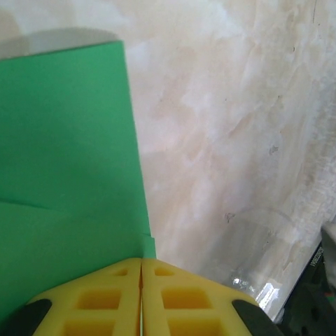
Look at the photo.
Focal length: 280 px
From the hand's current position, the green paper located at (x=24, y=175) is to the left.
In the gripper's frame, the green paper located at (x=24, y=175) sits relative to its pointing line, up or down, at 45 mm up.
The distance between the lens and the green paper located at (x=24, y=175) is 59 mm.
